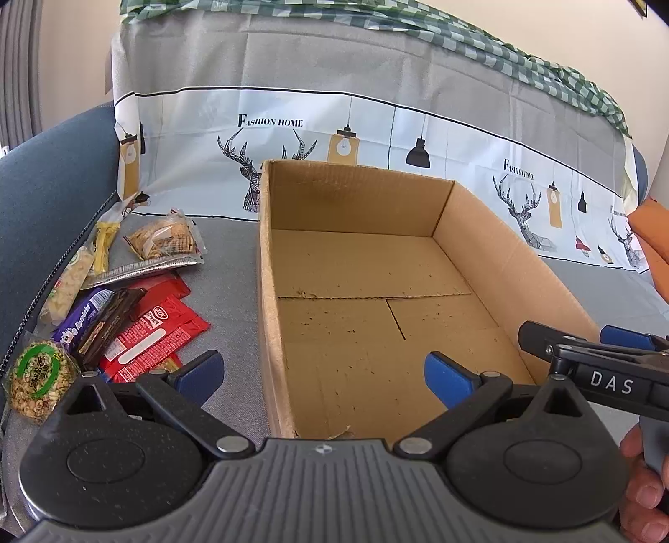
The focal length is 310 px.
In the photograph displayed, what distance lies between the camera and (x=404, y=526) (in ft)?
0.123

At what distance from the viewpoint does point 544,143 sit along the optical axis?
63.3 centimetres

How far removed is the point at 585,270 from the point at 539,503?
0.825 meters

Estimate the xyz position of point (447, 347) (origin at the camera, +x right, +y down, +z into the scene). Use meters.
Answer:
(0.131, 0.073, 0.311)

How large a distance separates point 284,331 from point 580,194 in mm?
979

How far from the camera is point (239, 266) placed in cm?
39.4

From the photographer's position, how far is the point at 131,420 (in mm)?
60

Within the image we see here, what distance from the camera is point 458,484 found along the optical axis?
46 mm

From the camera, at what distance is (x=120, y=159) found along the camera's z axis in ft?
1.338

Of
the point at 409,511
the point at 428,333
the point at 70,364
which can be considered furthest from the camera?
the point at 428,333

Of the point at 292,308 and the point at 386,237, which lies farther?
the point at 386,237

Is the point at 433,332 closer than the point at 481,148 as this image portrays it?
Yes

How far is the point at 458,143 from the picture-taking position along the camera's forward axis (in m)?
0.606

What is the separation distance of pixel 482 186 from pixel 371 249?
16.23 inches

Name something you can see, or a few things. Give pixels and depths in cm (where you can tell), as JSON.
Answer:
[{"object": "orange cushion", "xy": [652, 238]}, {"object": "clear cracker bag", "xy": [165, 240]}, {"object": "purple chocolate pack", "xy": [82, 320], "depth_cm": 25.0}, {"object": "green-labelled nut bar", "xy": [40, 374]}, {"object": "dark bar", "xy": [111, 326], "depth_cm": 25.5}, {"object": "blue armrest", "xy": [46, 176]}]

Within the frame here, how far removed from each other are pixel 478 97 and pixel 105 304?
0.804m

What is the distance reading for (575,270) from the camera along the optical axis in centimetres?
56.9

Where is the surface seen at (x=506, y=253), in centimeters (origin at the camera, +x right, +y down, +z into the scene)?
(21.9, -3.1, 33.0)
